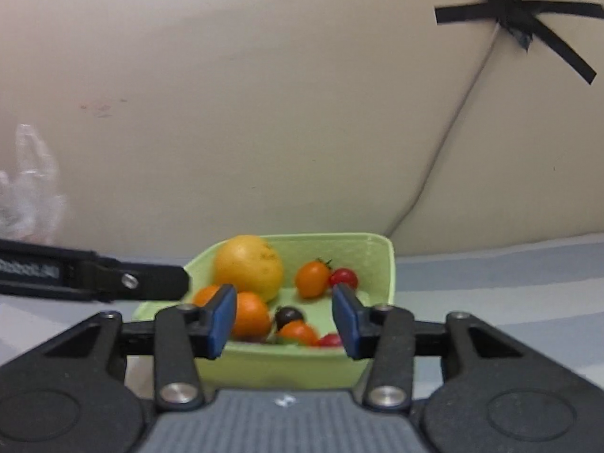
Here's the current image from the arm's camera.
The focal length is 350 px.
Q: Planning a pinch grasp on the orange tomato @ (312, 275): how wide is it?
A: 3.0 centimetres
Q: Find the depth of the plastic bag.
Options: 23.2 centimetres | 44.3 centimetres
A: 44.3 centimetres
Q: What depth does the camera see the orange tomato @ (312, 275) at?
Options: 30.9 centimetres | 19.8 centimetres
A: 30.9 centimetres
